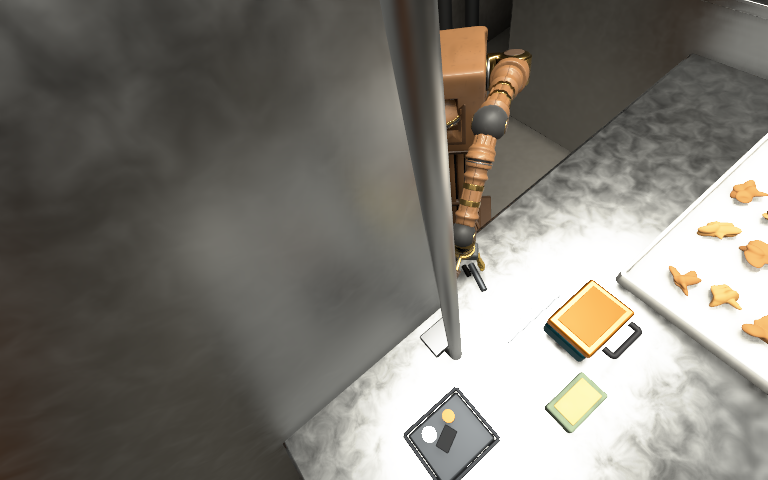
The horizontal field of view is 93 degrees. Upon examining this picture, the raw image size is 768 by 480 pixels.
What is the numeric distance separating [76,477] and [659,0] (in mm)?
2256

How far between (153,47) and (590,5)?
204.3 centimetres

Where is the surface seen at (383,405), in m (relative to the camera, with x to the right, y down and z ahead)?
(-0.001, 0.483, 1.067)

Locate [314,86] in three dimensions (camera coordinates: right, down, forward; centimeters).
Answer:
(-7.4, -16.3, 38.7)

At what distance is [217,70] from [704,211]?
1.424 metres

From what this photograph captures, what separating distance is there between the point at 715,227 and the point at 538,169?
1.354m

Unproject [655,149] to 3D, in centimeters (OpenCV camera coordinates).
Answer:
(96.9, -32.3, 130.4)

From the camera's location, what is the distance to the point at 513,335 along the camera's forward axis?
1085 mm

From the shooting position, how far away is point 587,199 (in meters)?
1.261

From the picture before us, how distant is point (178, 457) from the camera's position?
73.1 centimetres

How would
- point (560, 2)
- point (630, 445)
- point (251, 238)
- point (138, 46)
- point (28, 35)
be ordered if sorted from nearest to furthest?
point (28, 35)
point (138, 46)
point (251, 238)
point (630, 445)
point (560, 2)

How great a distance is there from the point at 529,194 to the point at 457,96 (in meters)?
0.445

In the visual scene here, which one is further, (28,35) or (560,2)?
(560,2)

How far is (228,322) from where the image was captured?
0.553m

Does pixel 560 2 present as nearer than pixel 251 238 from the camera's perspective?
No

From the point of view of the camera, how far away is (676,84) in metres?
1.426

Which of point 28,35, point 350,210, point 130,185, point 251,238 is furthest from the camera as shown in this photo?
point 350,210

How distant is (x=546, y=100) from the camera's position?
7.436 ft

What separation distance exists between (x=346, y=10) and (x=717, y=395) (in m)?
1.215

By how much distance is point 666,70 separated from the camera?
161.0 cm

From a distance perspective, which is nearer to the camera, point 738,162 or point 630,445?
point 630,445

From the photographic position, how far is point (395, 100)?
0.472m

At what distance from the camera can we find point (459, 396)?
1019 millimetres
